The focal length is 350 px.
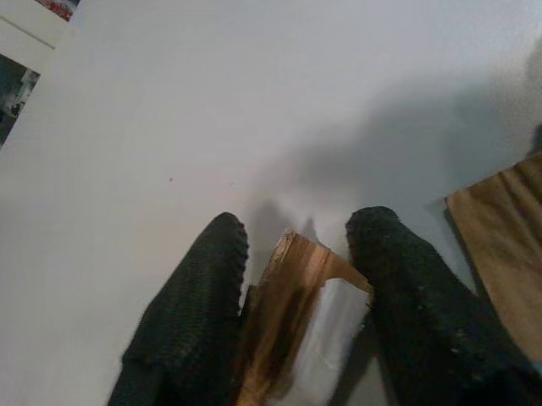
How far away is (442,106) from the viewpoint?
0.104m

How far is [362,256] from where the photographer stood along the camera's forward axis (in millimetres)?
88

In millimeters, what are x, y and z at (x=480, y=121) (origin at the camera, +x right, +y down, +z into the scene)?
(58, -23, 96)

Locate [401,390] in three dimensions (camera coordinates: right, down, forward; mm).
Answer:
(26, 39, 69)

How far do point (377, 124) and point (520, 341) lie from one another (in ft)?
0.234

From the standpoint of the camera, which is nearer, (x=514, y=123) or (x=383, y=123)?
(x=514, y=123)

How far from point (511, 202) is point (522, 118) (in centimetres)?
2.6

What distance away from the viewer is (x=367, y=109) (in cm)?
11.8

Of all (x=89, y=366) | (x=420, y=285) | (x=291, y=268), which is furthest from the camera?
(x=89, y=366)

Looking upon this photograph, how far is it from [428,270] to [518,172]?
0.037 meters

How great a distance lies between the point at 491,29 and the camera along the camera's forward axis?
0.102 meters

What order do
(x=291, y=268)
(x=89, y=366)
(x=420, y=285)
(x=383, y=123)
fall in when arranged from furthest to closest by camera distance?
(x=89, y=366), (x=383, y=123), (x=291, y=268), (x=420, y=285)

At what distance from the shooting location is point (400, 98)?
0.368 feet

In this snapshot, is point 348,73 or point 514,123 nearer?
point 514,123

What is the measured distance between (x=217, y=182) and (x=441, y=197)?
0.293ft

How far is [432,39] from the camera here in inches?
4.39

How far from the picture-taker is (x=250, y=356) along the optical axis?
0.080 m

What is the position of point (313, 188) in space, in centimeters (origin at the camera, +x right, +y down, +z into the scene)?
(1.4, -0.5, 12.0)

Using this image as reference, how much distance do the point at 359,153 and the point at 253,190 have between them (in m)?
0.043

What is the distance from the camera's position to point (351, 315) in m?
0.077

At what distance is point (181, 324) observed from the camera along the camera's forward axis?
60 mm

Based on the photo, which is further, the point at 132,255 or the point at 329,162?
the point at 132,255

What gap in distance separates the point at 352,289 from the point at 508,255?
3.6 cm
